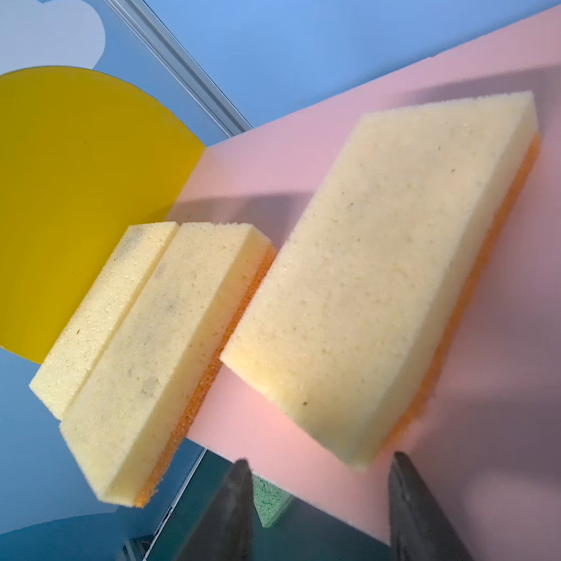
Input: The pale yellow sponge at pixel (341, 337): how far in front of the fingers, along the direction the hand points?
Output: 2.8 centimetres
